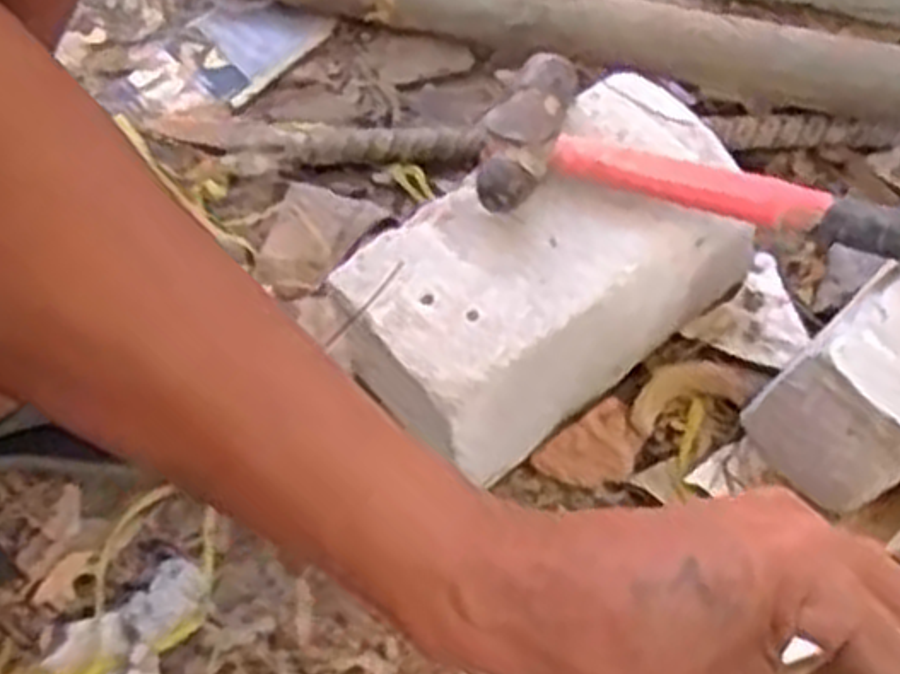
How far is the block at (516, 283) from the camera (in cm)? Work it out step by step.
Opposite edges: (383, 405), (714, 135)
Real size ≈ 21.5 cm
Apparent size = √((714 − 383)² + (405 − 135)²) = 427 px
Focal length ≈ 1340 px
Depth = focal length × real size ÷ apparent size = 1340 × 21.5 ÷ 427 = 67.5 cm
